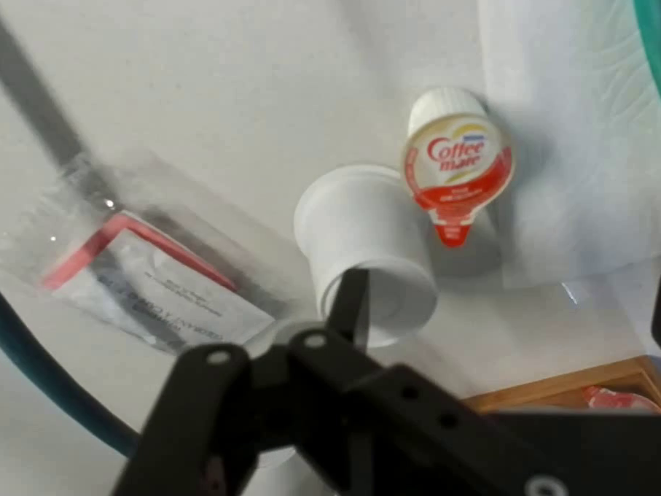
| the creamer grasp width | 0.03 meters |
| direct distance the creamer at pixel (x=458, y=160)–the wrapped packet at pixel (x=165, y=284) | 0.11 meters |
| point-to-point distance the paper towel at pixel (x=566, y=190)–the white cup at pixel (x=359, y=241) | 0.09 meters |
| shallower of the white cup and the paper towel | the white cup |
